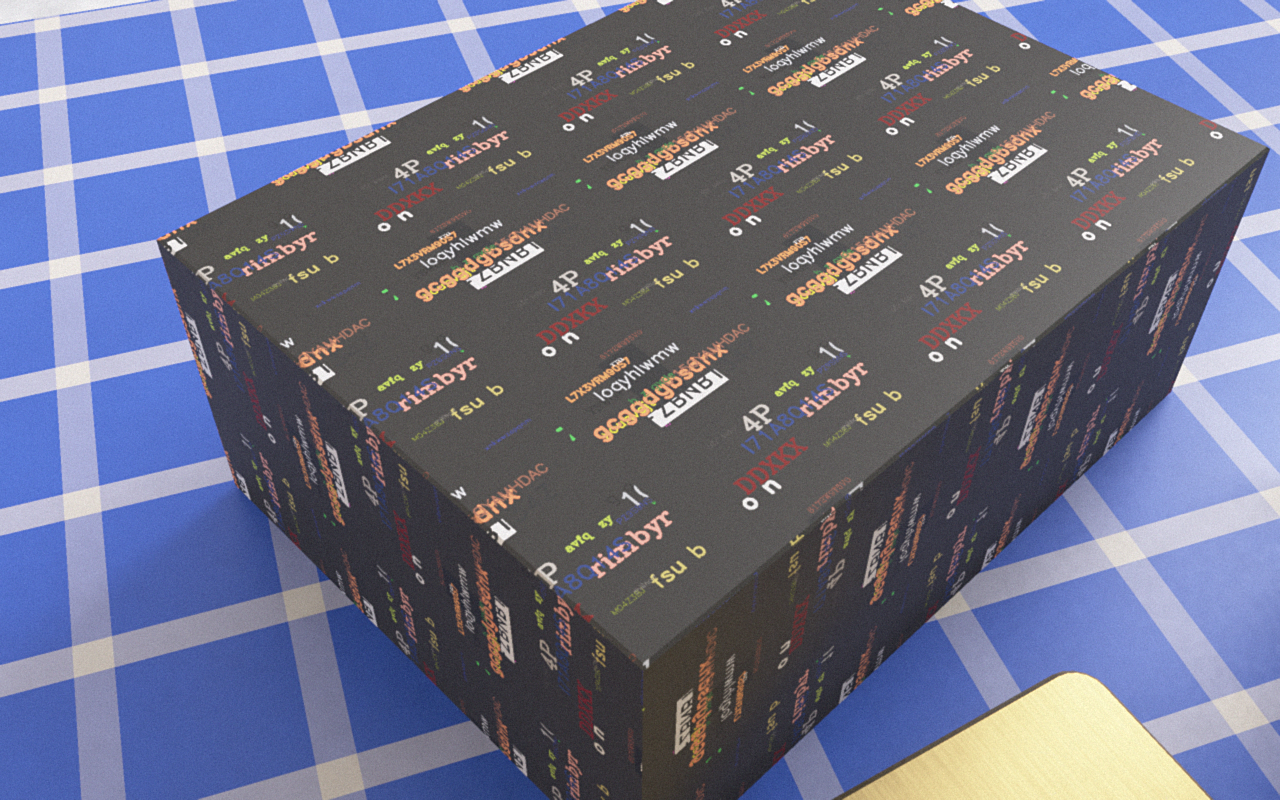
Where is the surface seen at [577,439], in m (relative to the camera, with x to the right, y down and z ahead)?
(-0.013, 0.008, 0.281)

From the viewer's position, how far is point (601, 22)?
39.4cm

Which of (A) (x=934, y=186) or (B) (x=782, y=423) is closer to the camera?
(B) (x=782, y=423)

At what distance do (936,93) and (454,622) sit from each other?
19.1 centimetres

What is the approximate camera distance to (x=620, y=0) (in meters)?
0.581

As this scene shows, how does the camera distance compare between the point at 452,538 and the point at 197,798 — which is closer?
the point at 452,538

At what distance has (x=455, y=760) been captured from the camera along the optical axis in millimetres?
332

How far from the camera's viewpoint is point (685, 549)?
0.261 meters

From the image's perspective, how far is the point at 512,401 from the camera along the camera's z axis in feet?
0.946

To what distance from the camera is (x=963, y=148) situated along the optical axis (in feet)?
1.155

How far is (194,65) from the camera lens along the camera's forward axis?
545mm

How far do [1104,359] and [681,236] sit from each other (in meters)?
0.114

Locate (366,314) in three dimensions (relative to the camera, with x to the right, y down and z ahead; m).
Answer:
(-0.062, -0.019, 0.307)

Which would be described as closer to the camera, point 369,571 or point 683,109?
point 369,571

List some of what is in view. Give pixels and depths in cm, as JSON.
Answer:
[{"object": "box", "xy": [703, 358], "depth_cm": 29.8}]

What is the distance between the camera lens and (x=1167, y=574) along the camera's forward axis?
0.372m

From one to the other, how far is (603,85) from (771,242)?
79 millimetres

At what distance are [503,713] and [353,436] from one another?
0.075 m
